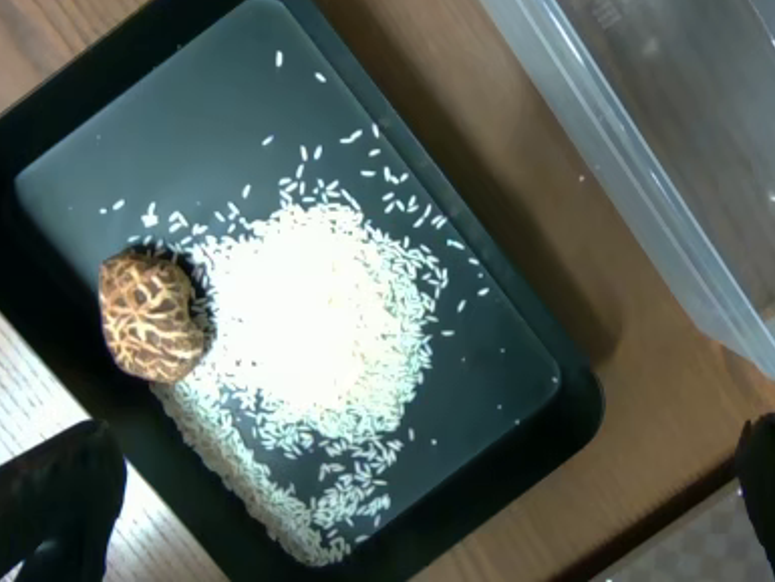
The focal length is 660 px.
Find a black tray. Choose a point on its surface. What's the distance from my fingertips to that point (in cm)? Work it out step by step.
Where the fingertips would meet: pixel (427, 451), depth ≈ 9.5 cm
Black tray: pixel (81, 148), depth ≈ 31.2 cm
Ahead = object depth − fingertip depth = 31.2 − 9.5 = 21.7 cm
Right of the fingertips ≈ -16.8 cm
Down from the fingertips ≈ -6.8 cm
Total distance = √(ahead² + right² + down²) = √(21.7² + (-16.8)² + (-6.8)²) = 28.3 cm
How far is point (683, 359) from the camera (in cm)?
34.2
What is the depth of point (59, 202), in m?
0.314
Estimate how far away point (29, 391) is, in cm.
32.0
